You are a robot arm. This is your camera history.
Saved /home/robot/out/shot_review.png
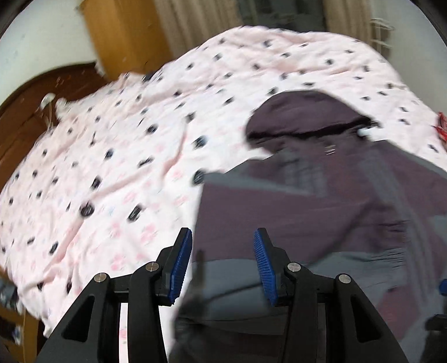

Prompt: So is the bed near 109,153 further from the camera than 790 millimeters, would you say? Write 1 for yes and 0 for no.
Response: 0

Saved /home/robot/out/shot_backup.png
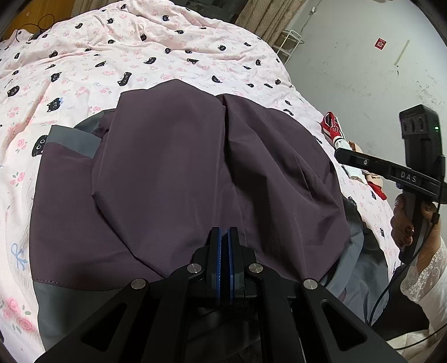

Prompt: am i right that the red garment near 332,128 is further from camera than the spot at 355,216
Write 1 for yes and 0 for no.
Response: 1

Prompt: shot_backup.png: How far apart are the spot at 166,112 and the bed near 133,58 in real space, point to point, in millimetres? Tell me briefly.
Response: Best guess: 392 millimeters.

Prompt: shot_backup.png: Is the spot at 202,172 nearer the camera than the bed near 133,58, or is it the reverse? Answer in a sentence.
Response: The spot at 202,172 sits closer.

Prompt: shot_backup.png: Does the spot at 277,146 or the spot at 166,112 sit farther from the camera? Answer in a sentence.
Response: The farther one is the spot at 277,146.

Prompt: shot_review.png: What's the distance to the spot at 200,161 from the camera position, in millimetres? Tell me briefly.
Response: About 304 millimeters from the camera.

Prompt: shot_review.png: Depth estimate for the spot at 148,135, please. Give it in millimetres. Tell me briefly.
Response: About 422 millimeters from the camera.

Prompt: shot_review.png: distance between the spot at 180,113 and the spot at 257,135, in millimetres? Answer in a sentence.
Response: I'd say 300 millimeters.

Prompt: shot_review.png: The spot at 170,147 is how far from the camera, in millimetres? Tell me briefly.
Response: About 355 millimeters.

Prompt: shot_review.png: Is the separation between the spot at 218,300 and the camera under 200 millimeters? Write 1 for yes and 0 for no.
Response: 1

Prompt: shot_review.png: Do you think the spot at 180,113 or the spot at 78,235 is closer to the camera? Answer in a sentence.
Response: The spot at 78,235 is nearer.

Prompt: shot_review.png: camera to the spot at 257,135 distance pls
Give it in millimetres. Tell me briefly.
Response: 285 millimeters.

